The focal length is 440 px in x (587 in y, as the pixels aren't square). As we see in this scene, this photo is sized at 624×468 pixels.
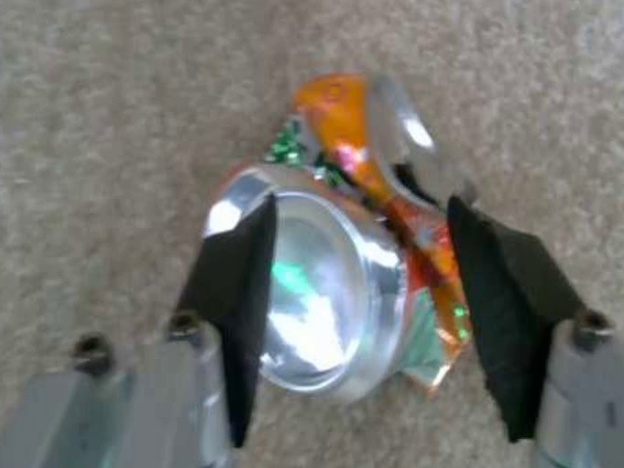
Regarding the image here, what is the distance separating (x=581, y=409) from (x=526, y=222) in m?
0.12

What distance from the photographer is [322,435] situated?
0.518ft

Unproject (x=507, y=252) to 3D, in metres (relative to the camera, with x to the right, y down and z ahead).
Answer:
(0.044, 0.003, 0.097)

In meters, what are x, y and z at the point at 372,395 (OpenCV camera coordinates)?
(0.023, 0.045, 0.162)

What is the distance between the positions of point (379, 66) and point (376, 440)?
119mm

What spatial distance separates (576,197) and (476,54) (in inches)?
2.57

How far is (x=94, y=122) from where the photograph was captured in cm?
18.6

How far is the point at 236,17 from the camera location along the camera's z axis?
0.20 metres

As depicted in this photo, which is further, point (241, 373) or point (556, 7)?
point (556, 7)

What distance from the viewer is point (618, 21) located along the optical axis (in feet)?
0.69

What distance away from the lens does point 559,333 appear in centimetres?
8.0

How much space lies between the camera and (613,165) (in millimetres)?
189

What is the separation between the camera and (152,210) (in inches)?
6.96

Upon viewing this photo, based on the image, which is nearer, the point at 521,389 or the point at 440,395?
the point at 521,389

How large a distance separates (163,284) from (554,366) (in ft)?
0.44

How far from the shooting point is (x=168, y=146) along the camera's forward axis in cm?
18.4
